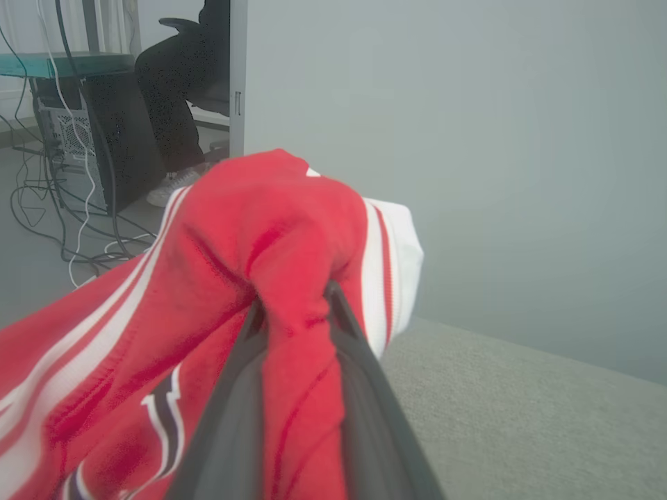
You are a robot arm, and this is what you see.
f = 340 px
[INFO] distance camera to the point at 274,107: 54 cm
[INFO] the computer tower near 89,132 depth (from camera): 101 cm
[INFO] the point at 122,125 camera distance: 114 cm
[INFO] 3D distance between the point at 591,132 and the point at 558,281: 21 cm
